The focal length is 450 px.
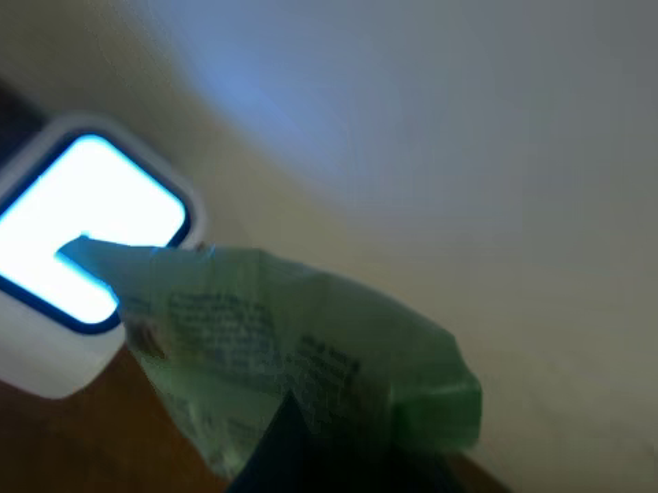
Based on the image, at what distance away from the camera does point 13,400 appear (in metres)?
0.24

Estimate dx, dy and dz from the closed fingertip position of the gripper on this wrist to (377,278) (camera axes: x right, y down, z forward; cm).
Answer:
(3.0, -1.3, 20.5)

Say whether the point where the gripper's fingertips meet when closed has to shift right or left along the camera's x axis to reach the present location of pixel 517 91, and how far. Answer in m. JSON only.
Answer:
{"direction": "right", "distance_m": 0.076}

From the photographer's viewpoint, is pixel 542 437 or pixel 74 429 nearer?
pixel 74 429

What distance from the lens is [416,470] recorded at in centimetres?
6.0

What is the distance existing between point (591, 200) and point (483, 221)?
52 millimetres

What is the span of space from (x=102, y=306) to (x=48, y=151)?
75 millimetres

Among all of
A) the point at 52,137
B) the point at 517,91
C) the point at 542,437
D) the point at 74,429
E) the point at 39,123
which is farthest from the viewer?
the point at 542,437

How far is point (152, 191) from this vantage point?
229 mm

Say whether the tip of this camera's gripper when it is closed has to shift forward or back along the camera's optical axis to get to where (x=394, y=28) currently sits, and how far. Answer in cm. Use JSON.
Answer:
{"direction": "forward", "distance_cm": 8.5}

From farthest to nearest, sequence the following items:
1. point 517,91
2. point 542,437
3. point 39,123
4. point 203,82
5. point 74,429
point 542,437
point 39,123
point 74,429
point 203,82
point 517,91

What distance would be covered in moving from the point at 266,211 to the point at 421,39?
0.14 metres

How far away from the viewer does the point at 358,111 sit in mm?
213

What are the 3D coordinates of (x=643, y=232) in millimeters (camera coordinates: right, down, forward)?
(155, -7, 212)

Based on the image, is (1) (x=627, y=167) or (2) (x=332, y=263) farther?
(2) (x=332, y=263)

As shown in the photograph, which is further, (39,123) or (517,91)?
(39,123)

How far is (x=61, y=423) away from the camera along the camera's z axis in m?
0.25

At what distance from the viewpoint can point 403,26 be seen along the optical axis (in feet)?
0.58

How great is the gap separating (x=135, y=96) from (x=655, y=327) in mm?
328

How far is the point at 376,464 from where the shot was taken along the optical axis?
62 millimetres

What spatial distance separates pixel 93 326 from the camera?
0.686ft

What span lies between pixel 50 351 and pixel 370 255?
17.8 centimetres

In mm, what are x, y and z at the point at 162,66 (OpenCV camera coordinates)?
(-84, -91, 227)

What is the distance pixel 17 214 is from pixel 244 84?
11.7cm

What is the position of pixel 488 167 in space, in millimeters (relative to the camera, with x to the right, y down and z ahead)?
(78, -38, 214)

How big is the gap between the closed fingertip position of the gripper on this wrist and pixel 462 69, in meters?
0.15

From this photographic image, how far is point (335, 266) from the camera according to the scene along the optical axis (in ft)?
1.00
